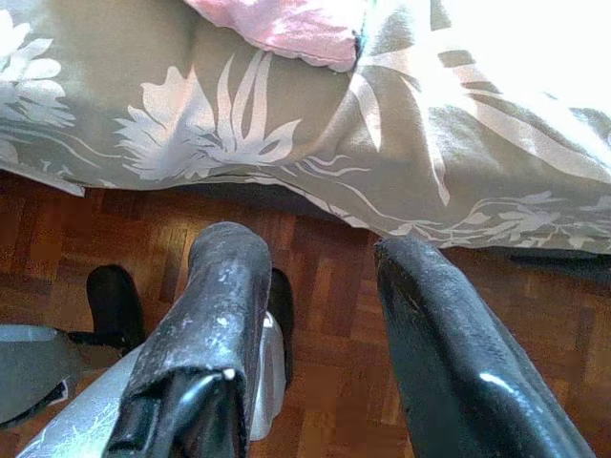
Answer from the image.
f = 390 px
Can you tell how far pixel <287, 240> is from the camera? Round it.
Pixel <287, 240> appears at a camera distance of 68 centimeters.
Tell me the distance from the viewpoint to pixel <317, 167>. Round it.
Looking through the camera, pixel <317, 167> is about 31 centimeters away.
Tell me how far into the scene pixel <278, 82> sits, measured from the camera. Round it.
Measured from the camera, pixel <278, 82> is 25 centimeters away.
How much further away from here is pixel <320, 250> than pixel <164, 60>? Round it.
How much farther pixel <320, 250> is than pixel <164, 60> from the camera: 43 centimeters.
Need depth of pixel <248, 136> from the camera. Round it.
Pixel <248, 136> lies at roughly 28 centimeters from the camera.
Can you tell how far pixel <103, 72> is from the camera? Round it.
Pixel <103, 72> appears at a camera distance of 26 centimeters.
